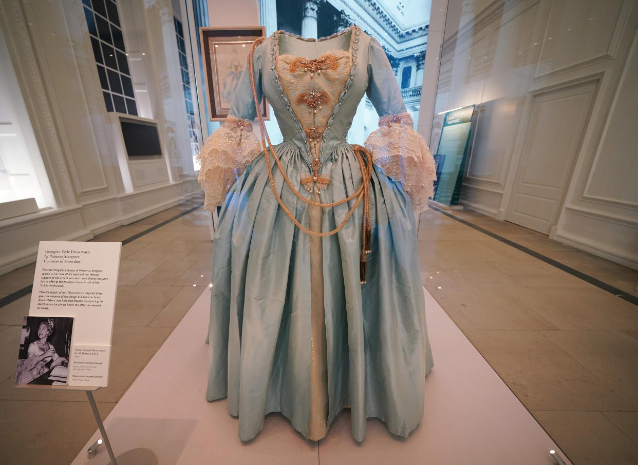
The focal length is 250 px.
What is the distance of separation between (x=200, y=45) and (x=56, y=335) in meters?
2.21

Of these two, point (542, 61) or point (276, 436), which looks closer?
point (276, 436)

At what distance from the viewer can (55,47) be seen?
9.24ft

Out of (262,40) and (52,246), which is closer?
(52,246)

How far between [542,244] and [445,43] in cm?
313

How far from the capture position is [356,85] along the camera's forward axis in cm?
91

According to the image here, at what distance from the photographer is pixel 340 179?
0.94 m

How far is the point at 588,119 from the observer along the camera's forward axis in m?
2.94

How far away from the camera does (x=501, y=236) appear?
347cm

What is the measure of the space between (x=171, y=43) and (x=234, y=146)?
3472 millimetres

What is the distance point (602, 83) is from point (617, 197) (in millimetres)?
1276

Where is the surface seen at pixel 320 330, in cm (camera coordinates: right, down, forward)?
(1, 39, 100)

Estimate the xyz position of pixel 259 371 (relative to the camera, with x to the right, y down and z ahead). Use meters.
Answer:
(-0.22, 0.52, 0.93)

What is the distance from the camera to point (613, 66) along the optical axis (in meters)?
2.65

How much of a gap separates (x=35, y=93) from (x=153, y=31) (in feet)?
5.68

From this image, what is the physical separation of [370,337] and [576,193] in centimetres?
367

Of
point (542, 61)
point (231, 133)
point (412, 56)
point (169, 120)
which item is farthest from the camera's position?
point (169, 120)

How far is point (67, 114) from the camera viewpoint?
117 inches

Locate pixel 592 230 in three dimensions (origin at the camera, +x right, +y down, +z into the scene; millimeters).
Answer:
(3142, -27, 2873)

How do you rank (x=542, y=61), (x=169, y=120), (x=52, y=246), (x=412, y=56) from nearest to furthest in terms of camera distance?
(x=52, y=246)
(x=412, y=56)
(x=542, y=61)
(x=169, y=120)

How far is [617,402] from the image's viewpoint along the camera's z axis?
48.2 inches

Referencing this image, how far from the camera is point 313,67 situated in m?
0.89

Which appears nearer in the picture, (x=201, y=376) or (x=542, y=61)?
(x=201, y=376)
